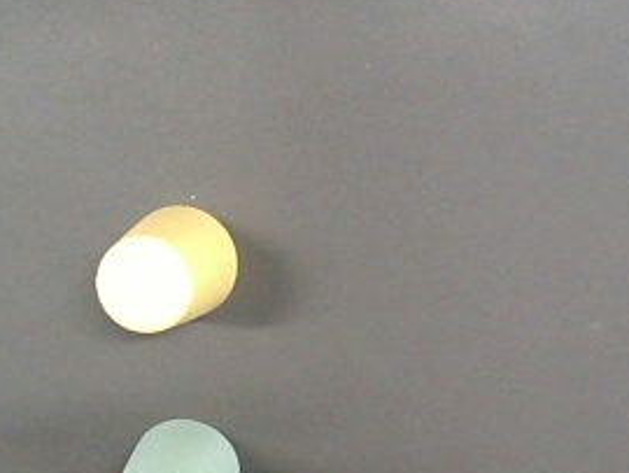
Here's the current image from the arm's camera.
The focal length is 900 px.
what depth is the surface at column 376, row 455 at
613 mm
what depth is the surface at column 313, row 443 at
617 mm
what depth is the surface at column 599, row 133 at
569 mm
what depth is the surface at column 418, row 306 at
596 mm
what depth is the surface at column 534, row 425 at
599 mm
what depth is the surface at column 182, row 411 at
623 mm
